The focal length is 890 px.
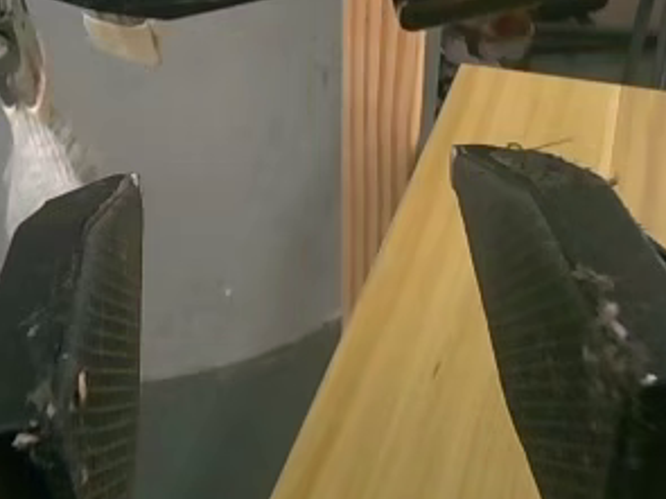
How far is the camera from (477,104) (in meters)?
0.529

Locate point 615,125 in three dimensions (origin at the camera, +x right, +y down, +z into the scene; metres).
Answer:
(0.157, -0.070, 0.510)

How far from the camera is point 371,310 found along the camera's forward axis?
395mm

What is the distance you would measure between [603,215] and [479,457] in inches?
10.87

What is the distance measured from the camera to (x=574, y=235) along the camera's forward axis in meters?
0.081

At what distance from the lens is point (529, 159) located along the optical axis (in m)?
0.097

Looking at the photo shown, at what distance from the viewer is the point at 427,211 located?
0.449 meters

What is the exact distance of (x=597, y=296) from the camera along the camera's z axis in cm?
7.4

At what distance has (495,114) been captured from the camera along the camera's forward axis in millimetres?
521

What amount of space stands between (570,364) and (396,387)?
29.3 cm

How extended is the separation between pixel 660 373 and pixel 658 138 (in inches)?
18.13

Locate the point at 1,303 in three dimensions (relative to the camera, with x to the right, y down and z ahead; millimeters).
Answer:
(-28, 5, 74)

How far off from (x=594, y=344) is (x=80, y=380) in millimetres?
40

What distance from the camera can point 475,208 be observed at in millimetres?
104

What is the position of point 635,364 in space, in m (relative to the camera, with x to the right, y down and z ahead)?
(0.022, 0.008, 0.069)

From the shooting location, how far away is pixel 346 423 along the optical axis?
353 millimetres
